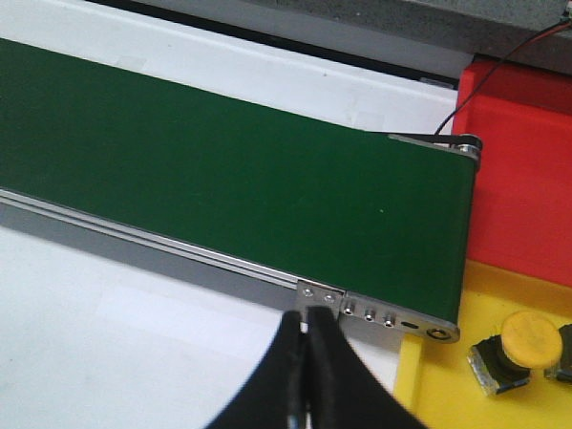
Looking at this photo, what's the depth of the yellow button at (x=531, y=339)?
~12.0 inches.

Where is the yellow button at (x=531, y=339) left-right relative to the gripper fingers, and how far?
5.6 inches to the right.

Give the depth of the yellow tray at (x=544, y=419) relative to the camera.
~13.7 inches.

How far to the left or right of where the gripper is pointing is the yellow tray?
6.8 inches to the right.

